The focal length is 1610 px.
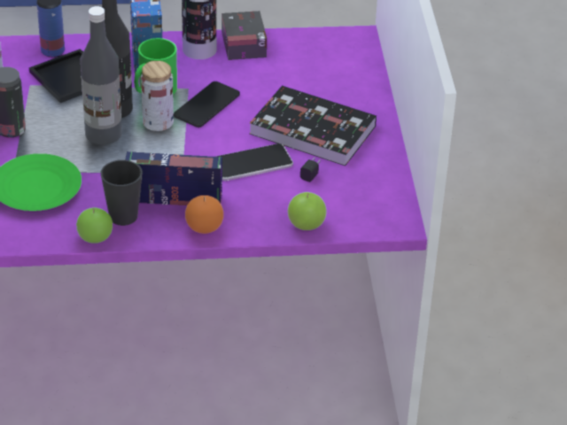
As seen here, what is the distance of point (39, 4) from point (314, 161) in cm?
71.4

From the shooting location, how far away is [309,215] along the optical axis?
3.065 meters

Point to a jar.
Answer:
(157,96)

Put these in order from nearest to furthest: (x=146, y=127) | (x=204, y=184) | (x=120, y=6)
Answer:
(x=204, y=184) → (x=146, y=127) → (x=120, y=6)

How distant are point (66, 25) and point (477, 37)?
1.197m

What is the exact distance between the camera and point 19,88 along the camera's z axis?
127.48 inches

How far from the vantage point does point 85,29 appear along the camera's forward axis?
4.671 metres

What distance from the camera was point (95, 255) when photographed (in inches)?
120.04

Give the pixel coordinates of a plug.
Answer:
[309, 170]

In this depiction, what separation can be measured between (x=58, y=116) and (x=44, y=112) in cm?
3.3

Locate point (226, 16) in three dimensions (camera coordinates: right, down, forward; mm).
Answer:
(-127, -436, 3570)

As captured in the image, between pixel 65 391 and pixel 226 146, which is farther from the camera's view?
pixel 65 391

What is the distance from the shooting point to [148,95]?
3.270 m

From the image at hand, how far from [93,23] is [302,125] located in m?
0.487

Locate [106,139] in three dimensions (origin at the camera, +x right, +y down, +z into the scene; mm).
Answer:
(-361, -149, 3287)

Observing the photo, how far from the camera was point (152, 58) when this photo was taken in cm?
344.1

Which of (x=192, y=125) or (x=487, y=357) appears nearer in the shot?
(x=192, y=125)

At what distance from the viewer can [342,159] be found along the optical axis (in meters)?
3.260

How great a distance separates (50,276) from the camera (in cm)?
387.3
